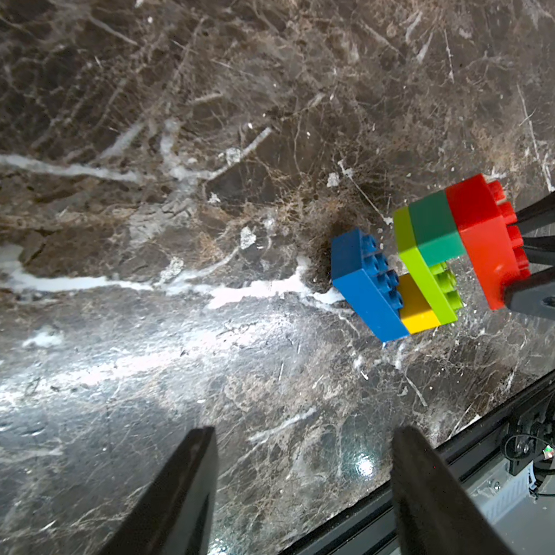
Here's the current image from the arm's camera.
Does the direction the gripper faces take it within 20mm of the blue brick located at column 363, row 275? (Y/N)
N
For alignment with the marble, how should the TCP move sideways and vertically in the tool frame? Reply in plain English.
Move 79mm to the left and 65mm up to align with the marble.
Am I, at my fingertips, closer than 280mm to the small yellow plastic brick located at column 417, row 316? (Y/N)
Y
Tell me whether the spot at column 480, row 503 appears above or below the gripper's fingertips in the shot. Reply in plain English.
The spot at column 480, row 503 appears below the gripper's fingertips in the shot.
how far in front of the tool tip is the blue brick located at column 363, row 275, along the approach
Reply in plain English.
105mm in the pointing direction.
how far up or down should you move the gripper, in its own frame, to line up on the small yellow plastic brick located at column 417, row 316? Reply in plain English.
The up/down move of the end effector in its own frame that lines it up with the small yellow plastic brick located at column 417, row 316 is 47mm down.
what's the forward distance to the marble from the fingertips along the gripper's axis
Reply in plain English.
88mm along the approach axis.
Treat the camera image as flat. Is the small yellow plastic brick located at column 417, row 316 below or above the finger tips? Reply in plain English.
In the camera image, the small yellow plastic brick located at column 417, row 316 is above the finger tips.
